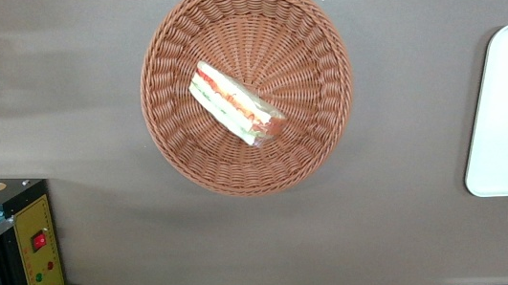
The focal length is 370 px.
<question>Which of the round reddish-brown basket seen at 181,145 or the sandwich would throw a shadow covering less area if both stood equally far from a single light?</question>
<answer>the sandwich</answer>
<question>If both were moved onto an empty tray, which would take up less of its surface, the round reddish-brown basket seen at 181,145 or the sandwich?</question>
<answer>the sandwich</answer>
